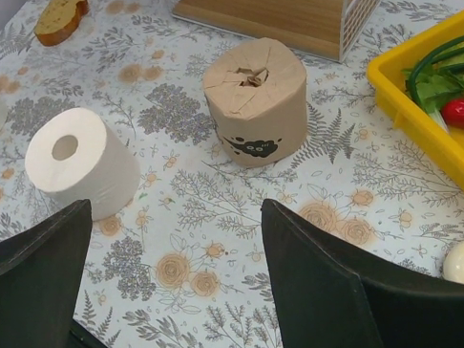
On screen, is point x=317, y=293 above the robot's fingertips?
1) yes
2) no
2
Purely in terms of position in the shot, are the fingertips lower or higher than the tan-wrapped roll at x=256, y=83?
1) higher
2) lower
2
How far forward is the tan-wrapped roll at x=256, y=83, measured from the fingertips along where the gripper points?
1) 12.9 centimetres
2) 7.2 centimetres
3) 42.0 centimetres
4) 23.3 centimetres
4
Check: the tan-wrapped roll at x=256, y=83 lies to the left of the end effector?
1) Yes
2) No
2
